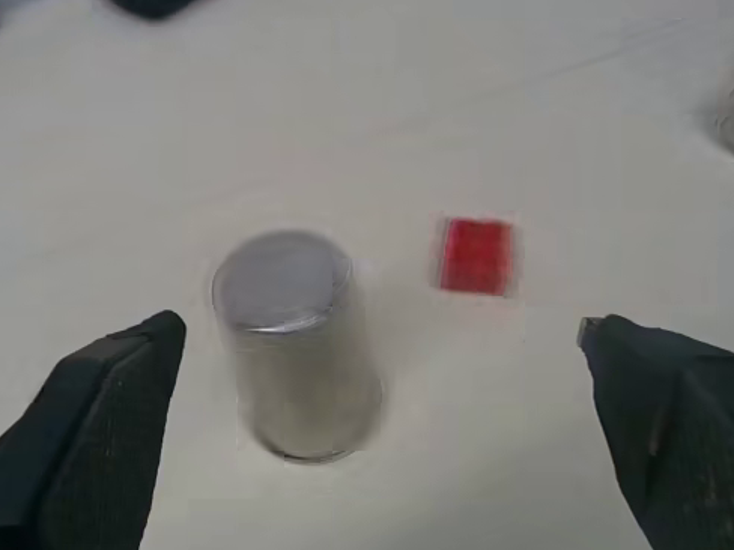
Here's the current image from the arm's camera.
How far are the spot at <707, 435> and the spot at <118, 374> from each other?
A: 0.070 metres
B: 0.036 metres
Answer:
A
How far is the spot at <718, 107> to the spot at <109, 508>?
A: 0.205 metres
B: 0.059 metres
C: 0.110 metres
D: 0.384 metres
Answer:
D
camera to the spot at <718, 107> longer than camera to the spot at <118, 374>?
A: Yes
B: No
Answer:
A
